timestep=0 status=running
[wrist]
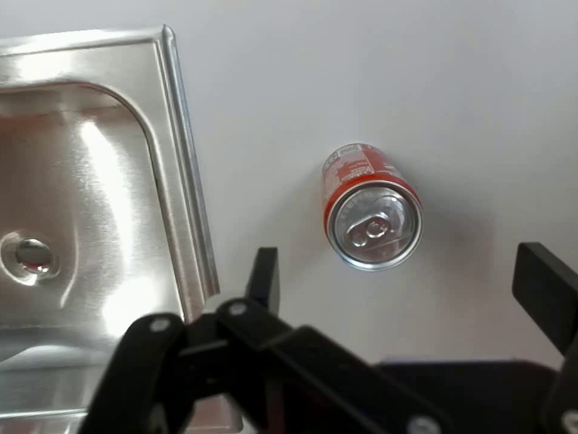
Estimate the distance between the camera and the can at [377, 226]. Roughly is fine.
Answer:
0.24 meters.
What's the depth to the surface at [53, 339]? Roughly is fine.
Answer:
0.42 meters.
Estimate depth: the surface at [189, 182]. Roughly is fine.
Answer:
0.35 meters.
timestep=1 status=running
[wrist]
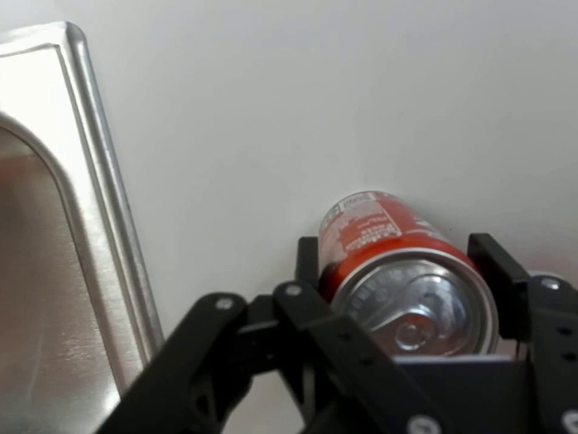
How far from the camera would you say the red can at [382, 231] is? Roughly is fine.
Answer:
0.15 meters.
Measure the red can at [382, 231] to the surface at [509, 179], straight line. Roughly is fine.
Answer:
0.12 meters.
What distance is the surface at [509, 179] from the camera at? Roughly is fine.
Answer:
0.23 meters.
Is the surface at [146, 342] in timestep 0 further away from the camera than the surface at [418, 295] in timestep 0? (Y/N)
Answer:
N.
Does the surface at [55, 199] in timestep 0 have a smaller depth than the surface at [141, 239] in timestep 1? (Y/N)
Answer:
N.
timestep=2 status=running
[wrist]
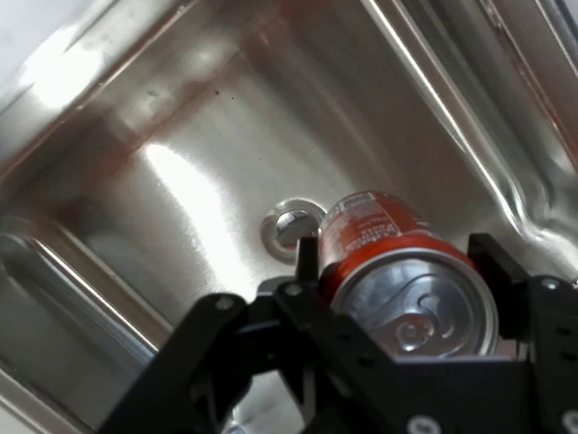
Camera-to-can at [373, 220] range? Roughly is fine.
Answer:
0.16 meters.
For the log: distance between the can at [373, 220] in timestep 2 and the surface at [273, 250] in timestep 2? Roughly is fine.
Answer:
0.24 meters.
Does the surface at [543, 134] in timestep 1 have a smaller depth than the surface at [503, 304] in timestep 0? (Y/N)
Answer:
Y.
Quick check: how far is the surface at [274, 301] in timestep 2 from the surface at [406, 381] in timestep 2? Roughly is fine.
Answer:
0.05 meters.
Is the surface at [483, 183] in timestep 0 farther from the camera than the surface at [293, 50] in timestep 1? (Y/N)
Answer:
Y.
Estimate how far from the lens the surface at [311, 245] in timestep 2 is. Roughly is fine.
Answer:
0.16 meters.
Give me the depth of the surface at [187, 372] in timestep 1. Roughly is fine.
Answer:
0.09 meters.
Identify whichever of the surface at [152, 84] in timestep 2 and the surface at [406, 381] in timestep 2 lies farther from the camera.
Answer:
The surface at [152, 84] in timestep 2.
